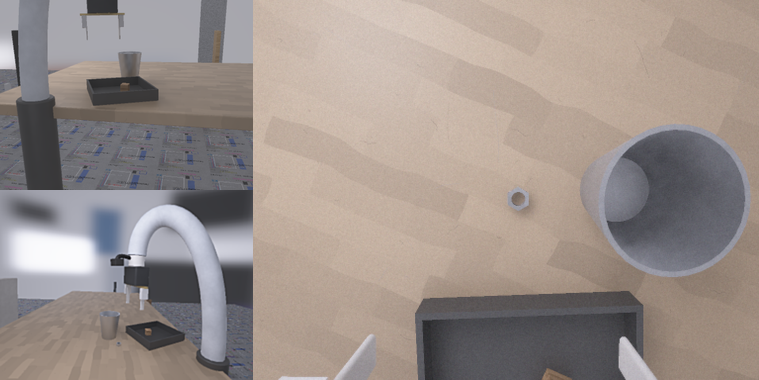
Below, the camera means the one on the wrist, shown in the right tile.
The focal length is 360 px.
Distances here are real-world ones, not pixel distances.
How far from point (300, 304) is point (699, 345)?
326 millimetres

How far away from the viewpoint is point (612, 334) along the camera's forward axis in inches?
11.35

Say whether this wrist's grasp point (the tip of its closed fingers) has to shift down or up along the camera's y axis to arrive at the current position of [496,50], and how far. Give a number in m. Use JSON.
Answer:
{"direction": "up", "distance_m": 0.171}

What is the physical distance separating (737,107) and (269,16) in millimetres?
368

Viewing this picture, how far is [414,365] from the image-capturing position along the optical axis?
0.290 meters

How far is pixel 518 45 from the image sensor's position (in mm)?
274

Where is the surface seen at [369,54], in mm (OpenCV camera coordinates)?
(-105, -103, 272)

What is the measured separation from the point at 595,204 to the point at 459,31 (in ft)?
0.563

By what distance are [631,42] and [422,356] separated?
284 millimetres

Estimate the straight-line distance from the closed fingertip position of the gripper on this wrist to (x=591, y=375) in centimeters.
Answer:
18.8

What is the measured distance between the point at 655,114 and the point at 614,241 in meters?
0.140

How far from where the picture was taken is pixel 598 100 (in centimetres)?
27.8

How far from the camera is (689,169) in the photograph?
225 mm

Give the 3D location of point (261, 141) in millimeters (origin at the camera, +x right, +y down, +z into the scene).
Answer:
(-189, -37, 275)

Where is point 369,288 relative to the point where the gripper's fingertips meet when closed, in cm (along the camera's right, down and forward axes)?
(-10.6, 1.5, 14.4)

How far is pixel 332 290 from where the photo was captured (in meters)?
0.284

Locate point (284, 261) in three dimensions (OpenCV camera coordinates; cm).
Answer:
(-17.6, 5.7, 28.2)

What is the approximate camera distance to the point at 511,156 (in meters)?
0.280

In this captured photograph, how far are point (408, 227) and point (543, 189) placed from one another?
11.1cm

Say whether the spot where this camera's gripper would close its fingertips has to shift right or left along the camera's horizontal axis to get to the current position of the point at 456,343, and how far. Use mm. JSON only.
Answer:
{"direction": "left", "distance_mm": 37}

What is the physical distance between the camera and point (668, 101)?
27.9cm

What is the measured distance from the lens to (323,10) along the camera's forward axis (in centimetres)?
26.9
